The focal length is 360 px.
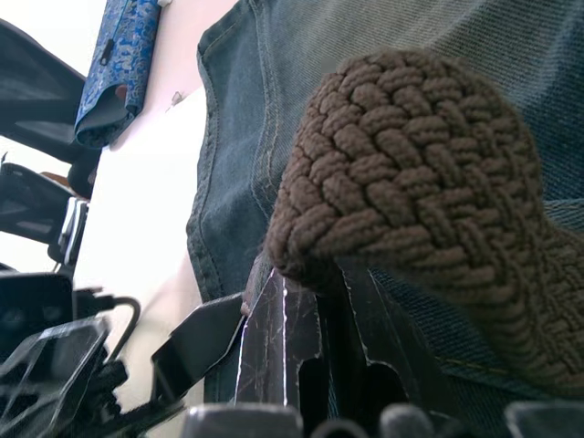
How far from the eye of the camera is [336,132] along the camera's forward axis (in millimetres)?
65

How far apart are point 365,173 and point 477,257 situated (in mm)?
24

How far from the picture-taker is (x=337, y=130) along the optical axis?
65 millimetres

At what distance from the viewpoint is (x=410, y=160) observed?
60mm

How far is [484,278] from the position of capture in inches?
2.43

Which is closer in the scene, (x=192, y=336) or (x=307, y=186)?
(x=307, y=186)

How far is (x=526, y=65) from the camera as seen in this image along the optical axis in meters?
0.093

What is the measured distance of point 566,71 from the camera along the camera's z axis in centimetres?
8.4

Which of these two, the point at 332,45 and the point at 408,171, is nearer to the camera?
the point at 408,171

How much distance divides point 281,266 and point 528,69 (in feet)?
0.271

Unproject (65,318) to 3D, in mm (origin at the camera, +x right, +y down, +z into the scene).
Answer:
(-118, 53, 185)

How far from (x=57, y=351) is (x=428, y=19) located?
6.70 inches

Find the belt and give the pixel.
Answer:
[411, 172]

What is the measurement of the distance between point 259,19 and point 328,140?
205mm

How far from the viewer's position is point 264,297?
71 mm

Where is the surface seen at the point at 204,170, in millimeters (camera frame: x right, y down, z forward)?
(-59, -31, 242)

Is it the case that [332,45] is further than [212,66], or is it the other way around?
[212,66]

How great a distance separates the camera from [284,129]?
7.10 inches
